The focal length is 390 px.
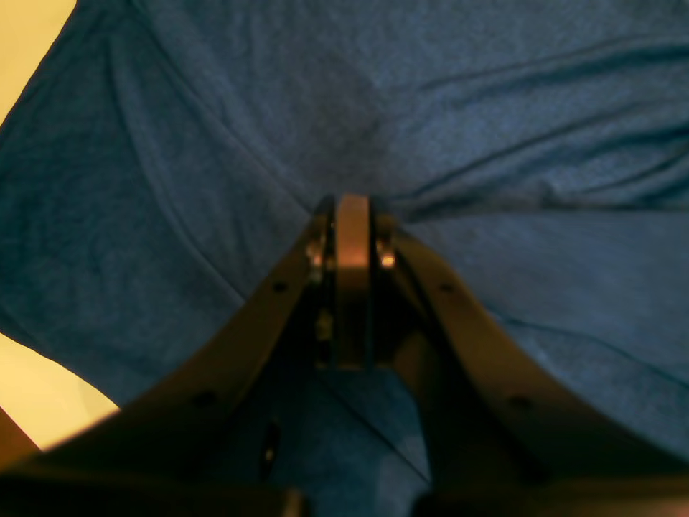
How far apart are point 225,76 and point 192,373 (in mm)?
230

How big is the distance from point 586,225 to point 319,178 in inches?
5.87

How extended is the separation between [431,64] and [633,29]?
0.361 feet

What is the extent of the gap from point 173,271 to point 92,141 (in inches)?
4.16

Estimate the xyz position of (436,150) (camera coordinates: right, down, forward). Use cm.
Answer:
(5.2, -6.1, 22.1)

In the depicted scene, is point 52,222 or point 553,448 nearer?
point 553,448

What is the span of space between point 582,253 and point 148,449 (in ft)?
0.715

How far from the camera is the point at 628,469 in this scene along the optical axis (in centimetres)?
4.5

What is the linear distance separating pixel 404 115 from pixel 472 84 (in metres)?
0.042

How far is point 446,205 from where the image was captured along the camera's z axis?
0.218m

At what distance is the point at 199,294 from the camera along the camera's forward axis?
0.239 m

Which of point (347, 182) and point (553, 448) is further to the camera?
point (347, 182)

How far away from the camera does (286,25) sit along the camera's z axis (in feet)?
0.792

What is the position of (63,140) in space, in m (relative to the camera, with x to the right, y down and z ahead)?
(-0.187, -0.079, 0.268)

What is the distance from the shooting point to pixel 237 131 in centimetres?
24.1

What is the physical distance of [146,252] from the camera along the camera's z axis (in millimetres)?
250

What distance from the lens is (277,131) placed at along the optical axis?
0.238 metres

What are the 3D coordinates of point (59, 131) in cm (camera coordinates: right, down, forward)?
(-19.0, -8.5, 26.9)

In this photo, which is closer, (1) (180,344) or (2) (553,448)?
(2) (553,448)

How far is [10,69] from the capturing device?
28.3 centimetres

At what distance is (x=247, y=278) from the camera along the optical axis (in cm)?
23.2
